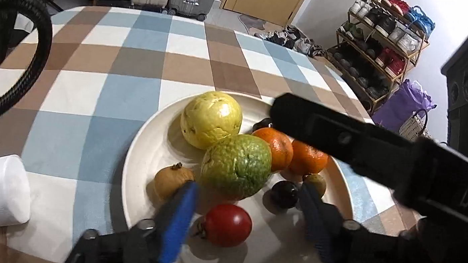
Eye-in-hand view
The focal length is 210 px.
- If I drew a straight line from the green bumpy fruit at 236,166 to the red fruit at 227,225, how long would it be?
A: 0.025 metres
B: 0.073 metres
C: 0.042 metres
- C
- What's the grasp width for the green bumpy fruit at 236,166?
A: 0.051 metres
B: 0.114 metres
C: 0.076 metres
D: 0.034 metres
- A
